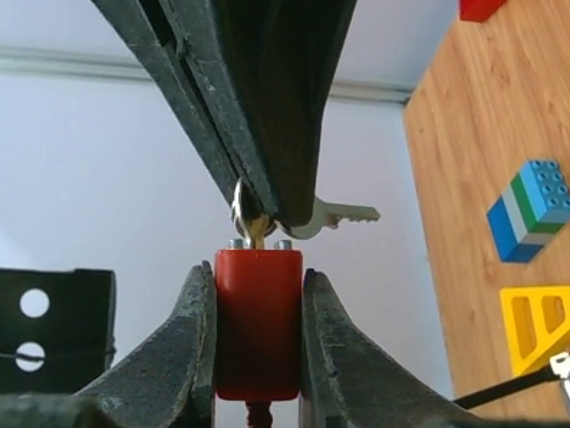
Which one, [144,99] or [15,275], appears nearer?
[15,275]

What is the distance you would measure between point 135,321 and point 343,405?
77.7 cm

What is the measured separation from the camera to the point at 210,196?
93.1 centimetres

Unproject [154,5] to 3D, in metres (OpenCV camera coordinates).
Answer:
(-0.027, -0.043, 0.127)

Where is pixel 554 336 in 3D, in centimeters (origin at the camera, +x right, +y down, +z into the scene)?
(25.5, 11.6, 59.2)

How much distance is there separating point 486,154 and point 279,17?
2.231 feet

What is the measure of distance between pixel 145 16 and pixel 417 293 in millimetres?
830

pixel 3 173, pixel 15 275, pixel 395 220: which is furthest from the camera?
pixel 395 220

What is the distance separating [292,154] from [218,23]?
3.2cm

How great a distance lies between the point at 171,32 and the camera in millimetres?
129

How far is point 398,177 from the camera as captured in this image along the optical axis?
1.011 metres

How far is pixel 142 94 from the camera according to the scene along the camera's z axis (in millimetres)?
1000

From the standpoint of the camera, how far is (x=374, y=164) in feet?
3.335

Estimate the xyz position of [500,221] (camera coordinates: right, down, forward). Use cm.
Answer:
(23.1, 0.8, 67.3)

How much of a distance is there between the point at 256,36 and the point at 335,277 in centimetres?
78.6

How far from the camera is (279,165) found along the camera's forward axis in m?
0.132

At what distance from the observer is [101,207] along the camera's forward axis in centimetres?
89.0

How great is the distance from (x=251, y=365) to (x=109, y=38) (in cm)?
93.7

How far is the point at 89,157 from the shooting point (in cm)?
92.6

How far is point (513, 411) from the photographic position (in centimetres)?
68.3

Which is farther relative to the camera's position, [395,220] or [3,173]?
[395,220]

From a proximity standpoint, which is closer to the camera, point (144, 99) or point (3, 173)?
point (3, 173)

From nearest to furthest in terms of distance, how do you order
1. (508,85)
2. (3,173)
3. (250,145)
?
(250,145) → (508,85) → (3,173)
